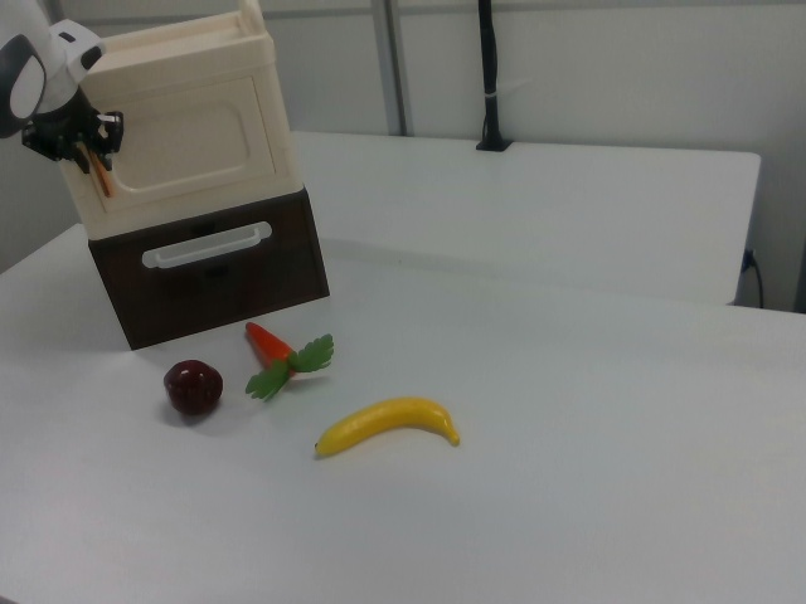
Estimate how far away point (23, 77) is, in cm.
80.9
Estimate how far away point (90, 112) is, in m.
0.999
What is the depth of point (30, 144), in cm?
102.7
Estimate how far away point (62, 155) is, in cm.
107.0
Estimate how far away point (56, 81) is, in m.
0.903
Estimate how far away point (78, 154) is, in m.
1.085
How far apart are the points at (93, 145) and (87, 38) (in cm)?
15.6
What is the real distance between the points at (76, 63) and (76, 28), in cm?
5.8
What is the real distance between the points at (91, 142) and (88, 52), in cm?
14.2
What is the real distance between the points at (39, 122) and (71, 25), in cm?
12.7
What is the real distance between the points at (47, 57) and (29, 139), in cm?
18.1
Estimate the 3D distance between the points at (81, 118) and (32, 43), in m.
0.151
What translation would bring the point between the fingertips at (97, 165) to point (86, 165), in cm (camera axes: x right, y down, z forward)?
-1.4, 0.1, -0.7
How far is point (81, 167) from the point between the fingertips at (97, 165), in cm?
2.7
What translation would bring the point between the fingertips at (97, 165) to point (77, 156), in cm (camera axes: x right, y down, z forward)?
-1.3, -0.6, -3.8
